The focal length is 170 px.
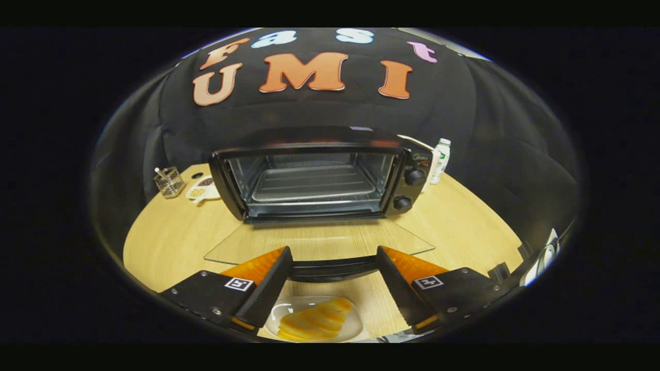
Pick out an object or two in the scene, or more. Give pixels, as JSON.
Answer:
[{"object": "dark door handle", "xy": [332, 268]}, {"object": "green label", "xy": [441, 161]}, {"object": "pale wood-grain table", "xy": [170, 242]}]

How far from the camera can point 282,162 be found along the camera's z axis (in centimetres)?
45.7

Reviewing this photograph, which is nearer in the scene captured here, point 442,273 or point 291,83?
point 442,273

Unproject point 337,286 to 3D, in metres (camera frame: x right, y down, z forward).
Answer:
(0.006, 0.174, 0.233)

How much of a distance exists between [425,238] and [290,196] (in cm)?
30.1

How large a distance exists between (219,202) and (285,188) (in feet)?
0.77

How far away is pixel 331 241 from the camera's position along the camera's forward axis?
1.043ft

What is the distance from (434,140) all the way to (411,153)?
70.5 cm

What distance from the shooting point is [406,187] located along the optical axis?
11.12 inches

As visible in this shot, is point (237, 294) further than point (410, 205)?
No

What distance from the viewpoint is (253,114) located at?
612mm

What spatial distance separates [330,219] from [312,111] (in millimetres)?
561

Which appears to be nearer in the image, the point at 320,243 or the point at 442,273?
the point at 442,273

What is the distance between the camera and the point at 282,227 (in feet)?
1.12

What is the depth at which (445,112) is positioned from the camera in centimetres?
64.0

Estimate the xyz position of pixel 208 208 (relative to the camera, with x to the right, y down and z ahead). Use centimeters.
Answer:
(-34.2, 5.0, 36.5)

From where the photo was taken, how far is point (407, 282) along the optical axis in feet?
0.27

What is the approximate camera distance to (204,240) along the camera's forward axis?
27.1cm
